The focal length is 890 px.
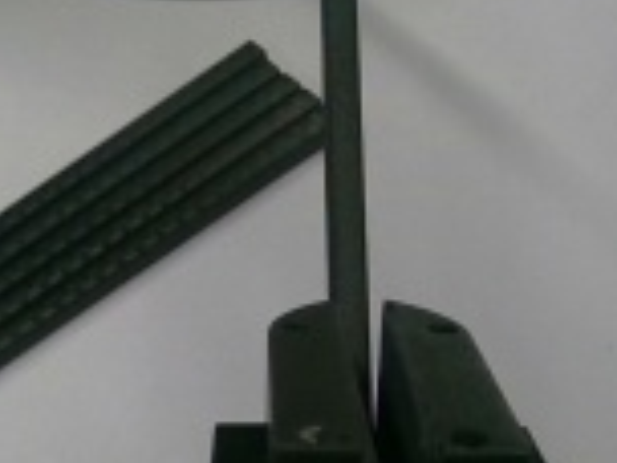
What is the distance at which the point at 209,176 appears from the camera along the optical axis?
0.616 feet

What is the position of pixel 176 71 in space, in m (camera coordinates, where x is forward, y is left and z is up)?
(0.211, 0.031, 0.037)

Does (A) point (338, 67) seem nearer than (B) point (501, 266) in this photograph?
Yes

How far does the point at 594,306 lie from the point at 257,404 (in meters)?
0.067

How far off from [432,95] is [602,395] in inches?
3.05

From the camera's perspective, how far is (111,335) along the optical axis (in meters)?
0.173

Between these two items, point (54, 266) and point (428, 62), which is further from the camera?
point (428, 62)

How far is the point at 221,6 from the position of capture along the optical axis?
0.222m

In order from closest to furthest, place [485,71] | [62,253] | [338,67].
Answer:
[338,67] < [62,253] < [485,71]

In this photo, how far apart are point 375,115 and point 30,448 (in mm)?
102

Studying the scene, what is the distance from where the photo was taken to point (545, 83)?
20.2cm

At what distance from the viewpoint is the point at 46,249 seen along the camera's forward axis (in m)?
0.180

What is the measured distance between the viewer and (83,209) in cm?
18.5

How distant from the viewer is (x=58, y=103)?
0.208 metres

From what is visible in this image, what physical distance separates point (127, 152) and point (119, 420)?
0.198ft

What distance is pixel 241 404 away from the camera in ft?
0.535

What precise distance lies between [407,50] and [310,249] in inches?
2.30

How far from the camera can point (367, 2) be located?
0.220m

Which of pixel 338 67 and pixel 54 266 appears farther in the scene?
pixel 54 266

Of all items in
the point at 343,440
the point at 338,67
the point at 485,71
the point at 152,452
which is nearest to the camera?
the point at 343,440

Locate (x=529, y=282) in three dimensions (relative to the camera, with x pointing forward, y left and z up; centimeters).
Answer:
(17.5, -4.3, -1.0)

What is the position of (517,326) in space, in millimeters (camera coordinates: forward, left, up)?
(169, -40, -18)

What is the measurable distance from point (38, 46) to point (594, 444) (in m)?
0.156
